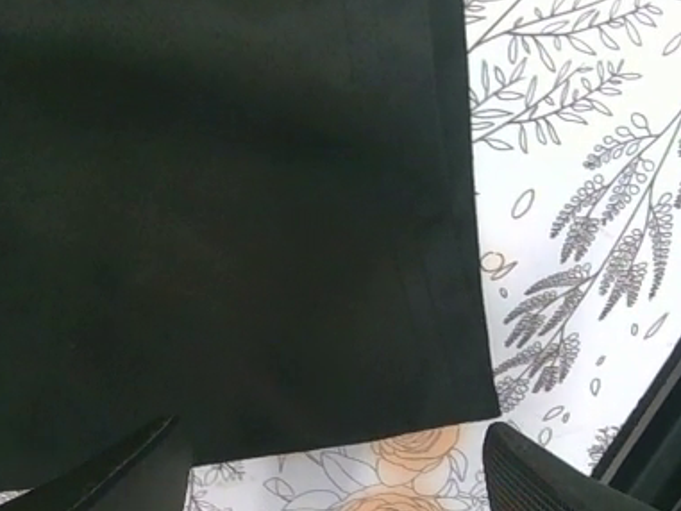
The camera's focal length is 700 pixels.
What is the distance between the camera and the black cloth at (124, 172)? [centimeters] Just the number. 15.9
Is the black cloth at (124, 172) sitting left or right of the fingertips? left
